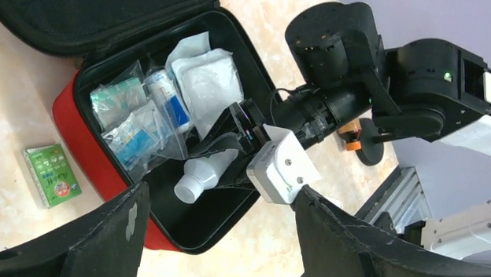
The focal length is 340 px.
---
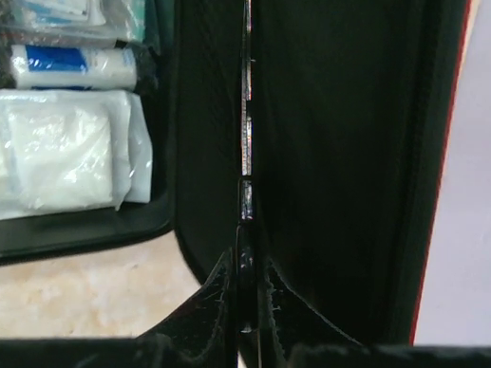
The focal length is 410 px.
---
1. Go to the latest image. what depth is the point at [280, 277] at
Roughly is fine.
Around 11 centimetres.
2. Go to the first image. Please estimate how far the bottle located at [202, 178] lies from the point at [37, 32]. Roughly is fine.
Around 22 centimetres.
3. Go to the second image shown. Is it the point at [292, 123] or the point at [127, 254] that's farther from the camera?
The point at [127, 254].
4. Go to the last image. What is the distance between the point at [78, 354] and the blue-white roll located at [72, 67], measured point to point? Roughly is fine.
Around 30 centimetres.
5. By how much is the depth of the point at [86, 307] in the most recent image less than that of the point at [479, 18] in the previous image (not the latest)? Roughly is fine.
35 centimetres.
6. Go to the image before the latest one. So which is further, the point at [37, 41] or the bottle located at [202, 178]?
The bottle located at [202, 178].
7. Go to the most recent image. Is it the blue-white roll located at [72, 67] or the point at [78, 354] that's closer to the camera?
The point at [78, 354].
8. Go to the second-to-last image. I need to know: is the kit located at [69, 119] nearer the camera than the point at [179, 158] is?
Yes.
